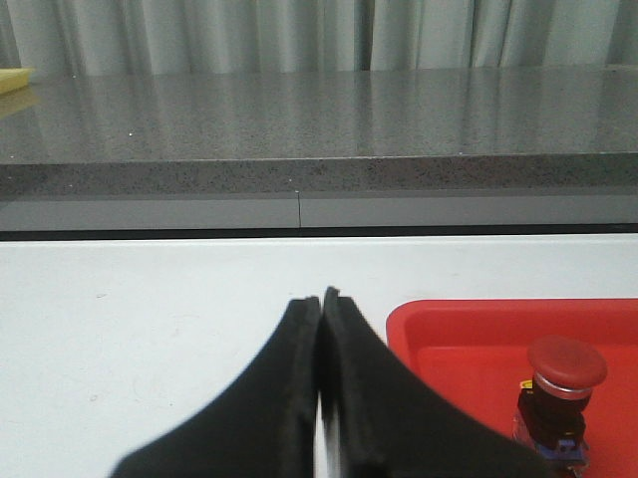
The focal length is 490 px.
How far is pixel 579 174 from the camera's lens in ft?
1.694

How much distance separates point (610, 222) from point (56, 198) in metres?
0.625

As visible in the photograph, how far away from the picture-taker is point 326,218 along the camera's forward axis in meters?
0.567

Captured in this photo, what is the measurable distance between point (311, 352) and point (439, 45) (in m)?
1.100

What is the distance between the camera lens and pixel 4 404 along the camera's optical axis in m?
0.347

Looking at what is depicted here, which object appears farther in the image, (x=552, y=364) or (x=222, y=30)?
(x=222, y=30)

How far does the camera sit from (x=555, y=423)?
0.837 feet

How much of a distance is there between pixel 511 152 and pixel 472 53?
66.7cm

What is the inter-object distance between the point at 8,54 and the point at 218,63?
0.486 meters

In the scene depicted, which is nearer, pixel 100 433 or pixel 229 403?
pixel 229 403

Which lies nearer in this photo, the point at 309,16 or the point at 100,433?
the point at 100,433

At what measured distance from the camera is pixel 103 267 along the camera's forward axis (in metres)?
0.518

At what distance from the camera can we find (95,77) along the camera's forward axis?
110.7 centimetres

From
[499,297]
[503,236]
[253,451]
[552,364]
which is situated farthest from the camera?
[503,236]

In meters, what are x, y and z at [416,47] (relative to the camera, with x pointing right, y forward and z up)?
(0.218, 1.111, 0.384)

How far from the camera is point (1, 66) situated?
113.8 centimetres

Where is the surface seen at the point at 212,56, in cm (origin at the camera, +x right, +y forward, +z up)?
(-24.3, 111.3, 36.5)

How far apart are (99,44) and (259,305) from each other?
0.923 metres

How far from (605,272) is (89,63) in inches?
43.16

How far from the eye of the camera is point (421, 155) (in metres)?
0.520

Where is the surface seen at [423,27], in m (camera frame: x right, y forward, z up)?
(0.227, 1.082, 0.417)

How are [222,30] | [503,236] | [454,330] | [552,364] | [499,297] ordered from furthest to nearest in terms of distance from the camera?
[222,30] → [503,236] → [499,297] → [454,330] → [552,364]

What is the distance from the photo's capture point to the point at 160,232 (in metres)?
0.586
